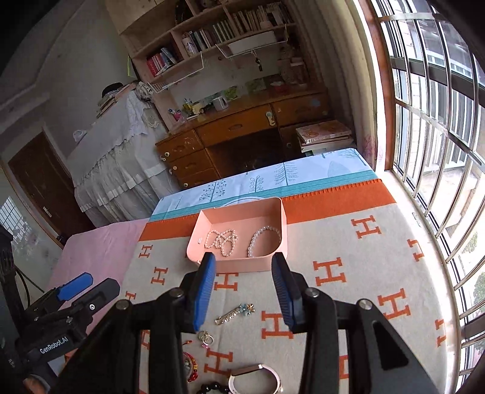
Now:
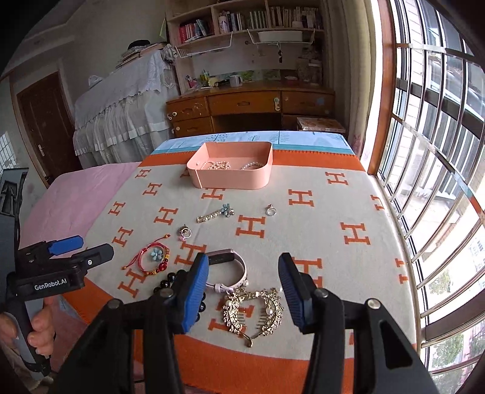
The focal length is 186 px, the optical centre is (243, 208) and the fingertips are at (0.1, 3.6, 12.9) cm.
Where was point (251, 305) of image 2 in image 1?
out of view
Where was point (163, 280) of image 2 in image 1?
[199, 391]
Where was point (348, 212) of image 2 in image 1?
[385, 277]
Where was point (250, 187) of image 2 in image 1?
[266, 268]
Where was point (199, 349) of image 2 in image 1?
out of view
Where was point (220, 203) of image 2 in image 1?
[236, 297]
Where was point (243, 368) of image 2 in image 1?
out of view
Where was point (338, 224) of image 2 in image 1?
[376, 298]
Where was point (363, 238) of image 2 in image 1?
[403, 309]
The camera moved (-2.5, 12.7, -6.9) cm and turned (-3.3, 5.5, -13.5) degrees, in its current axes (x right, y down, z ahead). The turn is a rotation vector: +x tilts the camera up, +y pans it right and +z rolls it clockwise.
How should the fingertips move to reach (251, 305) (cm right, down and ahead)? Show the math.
Match in image 1: out of view, so can't triangulate
Depth ≈ 21.0 cm
Right of the camera ≈ 1.1 cm
Down from the camera ≈ 12.1 cm
Offset = (right, down, depth) - fingertips = (1.1, 12.1, 21.0) - (0.1, 3.6, 12.9) = (1.0, 8.5, 8.1) cm
Between the fingers? no
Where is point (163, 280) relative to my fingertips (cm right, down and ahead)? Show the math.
Match in image 1: (199, 391)
Lens distortion: too large to triangulate
Depth ≈ 23.4 cm
Right of the camera ≈ -11.4 cm
Down from the camera ≈ 10.3 cm
Offset = (right, down, depth) - fingertips = (-11.4, 10.3, 23.4) - (0.1, 3.6, 12.9) = (-11.5, 6.7, 10.5) cm
Between the fingers? no
